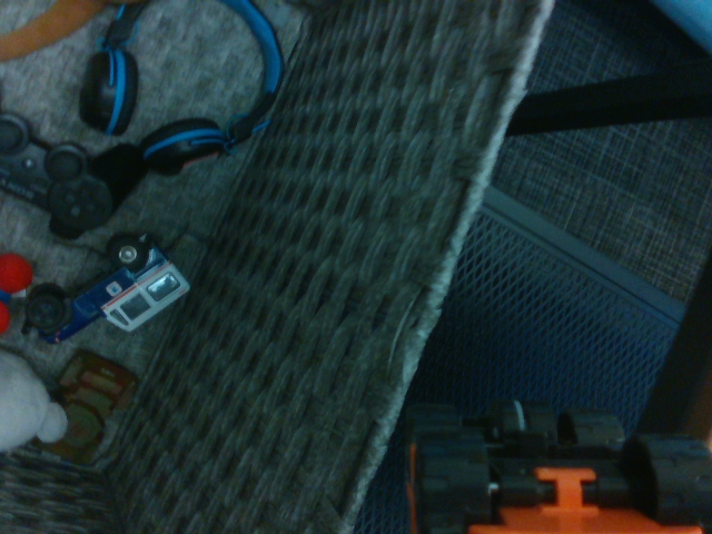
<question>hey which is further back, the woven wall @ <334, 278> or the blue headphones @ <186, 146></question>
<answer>The blue headphones</answer>
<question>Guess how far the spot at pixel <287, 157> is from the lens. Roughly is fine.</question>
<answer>0.53 m</answer>
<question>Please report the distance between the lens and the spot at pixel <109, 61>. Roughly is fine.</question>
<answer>0.51 m</answer>
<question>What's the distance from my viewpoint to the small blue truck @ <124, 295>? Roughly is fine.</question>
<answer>0.53 m</answer>
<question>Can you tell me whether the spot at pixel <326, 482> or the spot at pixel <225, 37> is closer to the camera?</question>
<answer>The spot at pixel <326, 482></answer>
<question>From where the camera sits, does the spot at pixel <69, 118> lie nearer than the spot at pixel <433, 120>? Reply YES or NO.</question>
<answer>NO</answer>
